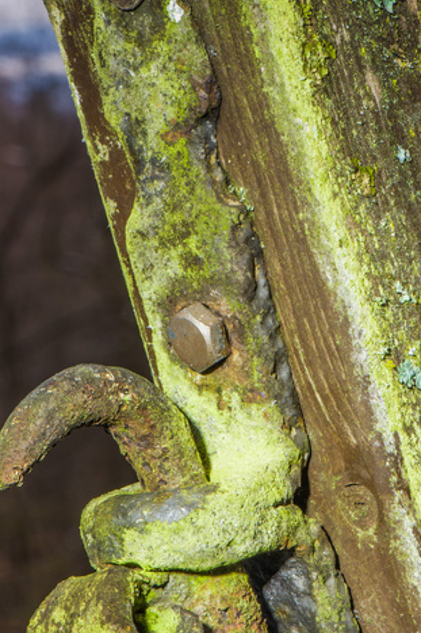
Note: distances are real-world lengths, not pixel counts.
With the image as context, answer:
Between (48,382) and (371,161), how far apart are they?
219 mm

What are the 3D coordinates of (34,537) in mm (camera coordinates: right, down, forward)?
(-997, 1253, 6345)

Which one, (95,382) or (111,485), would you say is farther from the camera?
(111,485)

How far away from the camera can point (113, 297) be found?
6263 mm

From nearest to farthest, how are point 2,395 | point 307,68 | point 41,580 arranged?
1. point 307,68
2. point 41,580
3. point 2,395

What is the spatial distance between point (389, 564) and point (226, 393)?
136mm

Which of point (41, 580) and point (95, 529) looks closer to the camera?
point (95, 529)

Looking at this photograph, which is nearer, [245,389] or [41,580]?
[245,389]

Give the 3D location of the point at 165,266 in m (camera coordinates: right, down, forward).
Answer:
(-0.03, -0.03, 0.64)

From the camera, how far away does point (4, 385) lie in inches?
281

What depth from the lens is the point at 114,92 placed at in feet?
2.05

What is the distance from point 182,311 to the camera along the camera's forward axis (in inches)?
25.2

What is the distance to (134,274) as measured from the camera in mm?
655

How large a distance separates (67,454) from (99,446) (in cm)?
92

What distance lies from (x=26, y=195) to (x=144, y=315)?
584 cm

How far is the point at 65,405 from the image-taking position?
614mm

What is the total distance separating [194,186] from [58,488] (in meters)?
7.41

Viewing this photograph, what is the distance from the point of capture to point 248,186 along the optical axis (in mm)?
619

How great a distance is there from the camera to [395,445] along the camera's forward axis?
1.98 feet

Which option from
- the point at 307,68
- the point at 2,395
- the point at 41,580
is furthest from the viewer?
the point at 2,395

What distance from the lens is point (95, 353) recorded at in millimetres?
8190

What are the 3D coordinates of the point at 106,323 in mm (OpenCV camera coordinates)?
(-665, 34, 6910)

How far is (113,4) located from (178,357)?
0.70 feet
